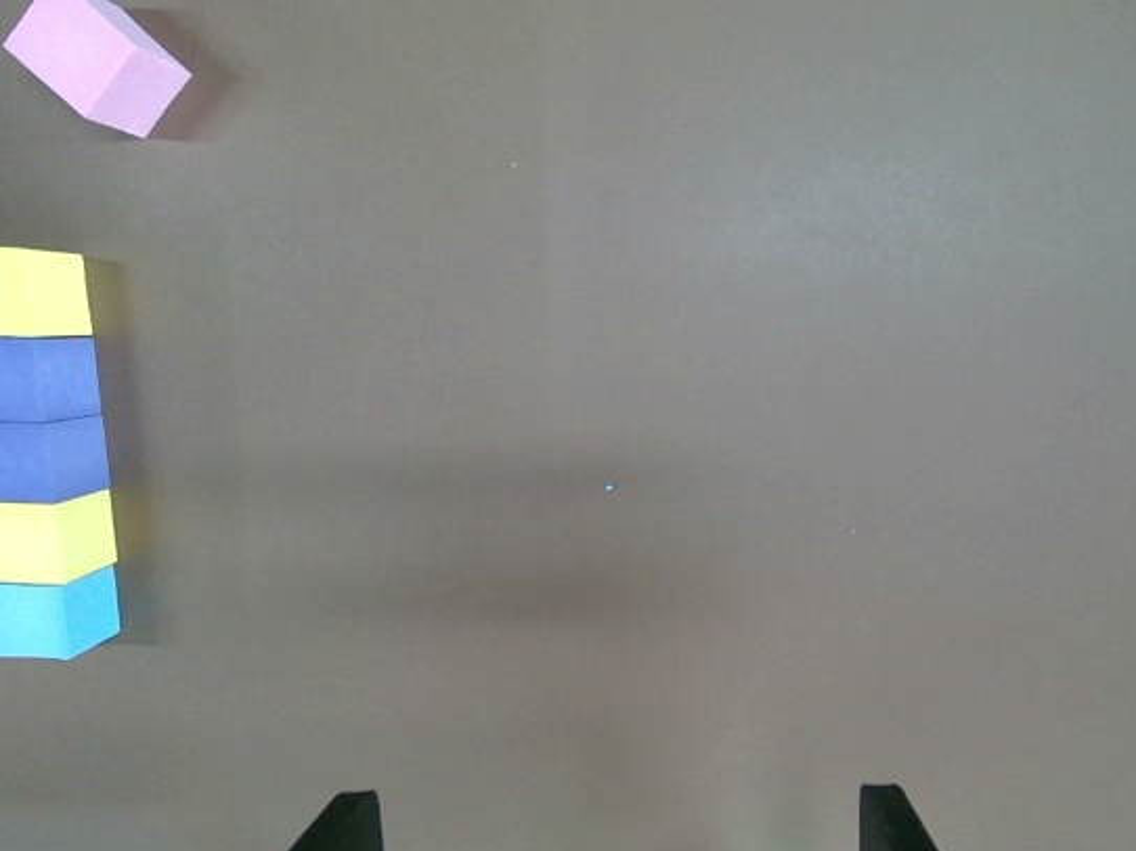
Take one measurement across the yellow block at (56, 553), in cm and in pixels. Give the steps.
Actual span: about 6.0 cm
Edge pixels: (51, 505), (60, 584)
Span in the image = sqrt((60 - 51)^2 + (584 - 505)^2) = 80 px
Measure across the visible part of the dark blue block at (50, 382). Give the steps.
Actual span: about 5.9 cm
Edge pixels: (50, 338), (50, 420)
Span in the image = 420 - 338 = 82 px
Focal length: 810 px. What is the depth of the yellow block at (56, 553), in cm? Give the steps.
Depth = focal length * actual span / span in the image = 810 * 6.0 / 80 = 60.8 cm
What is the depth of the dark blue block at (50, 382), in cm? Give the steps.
Depth = focal length * actual span / span in the image = 810 * 5.9 / 82 = 58.3 cm
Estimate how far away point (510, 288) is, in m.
0.605
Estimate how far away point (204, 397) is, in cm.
63.0
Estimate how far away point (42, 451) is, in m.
0.579
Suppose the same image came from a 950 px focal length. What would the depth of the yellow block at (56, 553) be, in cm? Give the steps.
Depth = focal length * actual span / span in the image = 950 * 6.0 / 80 = 71.2 cm
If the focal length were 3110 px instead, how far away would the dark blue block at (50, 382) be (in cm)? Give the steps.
Depth = focal length * actual span / span in the image = 3110 * 5.9 / 82 = 223.8 cm
